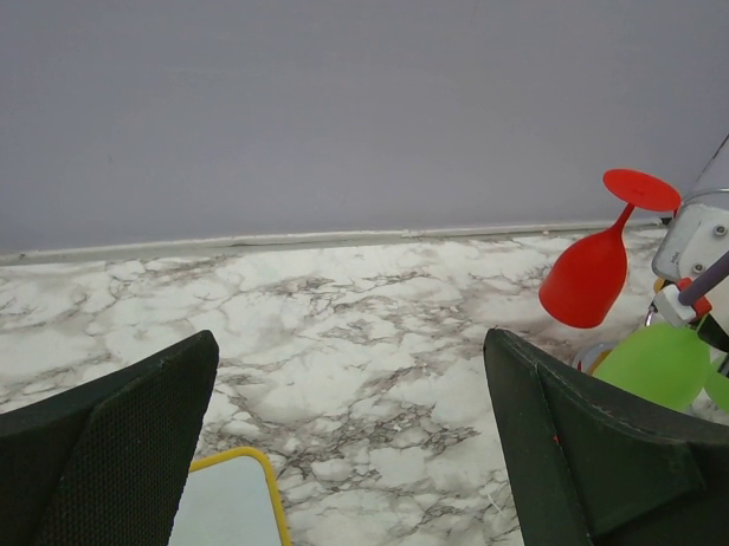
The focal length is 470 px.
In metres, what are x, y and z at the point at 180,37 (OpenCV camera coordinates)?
(-0.198, -0.254, 0.504)

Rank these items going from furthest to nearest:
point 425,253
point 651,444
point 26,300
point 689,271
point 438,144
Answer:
point 425,253 > point 438,144 > point 26,300 > point 689,271 > point 651,444

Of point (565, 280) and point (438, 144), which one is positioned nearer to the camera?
point (565, 280)

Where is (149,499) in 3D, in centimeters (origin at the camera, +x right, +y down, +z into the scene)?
(-4.8, 5.1, 10.2)

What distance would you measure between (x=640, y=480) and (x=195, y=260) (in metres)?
0.65

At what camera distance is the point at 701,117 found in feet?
2.47

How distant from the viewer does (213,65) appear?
532mm

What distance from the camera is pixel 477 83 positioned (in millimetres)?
621

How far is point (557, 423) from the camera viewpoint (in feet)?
0.30

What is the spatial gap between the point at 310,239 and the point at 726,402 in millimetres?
549

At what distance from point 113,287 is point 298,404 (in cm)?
29.2

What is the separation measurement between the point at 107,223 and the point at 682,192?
0.99m

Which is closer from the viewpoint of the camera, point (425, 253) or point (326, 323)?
point (326, 323)

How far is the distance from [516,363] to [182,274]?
22.71 inches

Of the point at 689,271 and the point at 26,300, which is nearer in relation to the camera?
the point at 689,271

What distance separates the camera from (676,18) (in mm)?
622

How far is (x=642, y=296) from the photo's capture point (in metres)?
0.71

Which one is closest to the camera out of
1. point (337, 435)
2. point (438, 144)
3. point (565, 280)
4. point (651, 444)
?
point (651, 444)

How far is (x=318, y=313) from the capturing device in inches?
23.61

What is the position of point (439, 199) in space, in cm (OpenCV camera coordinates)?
(12.0, -11.8, 74.2)

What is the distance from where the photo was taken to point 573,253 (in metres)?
0.51

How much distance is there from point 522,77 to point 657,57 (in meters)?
0.21

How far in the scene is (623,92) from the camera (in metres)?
0.69
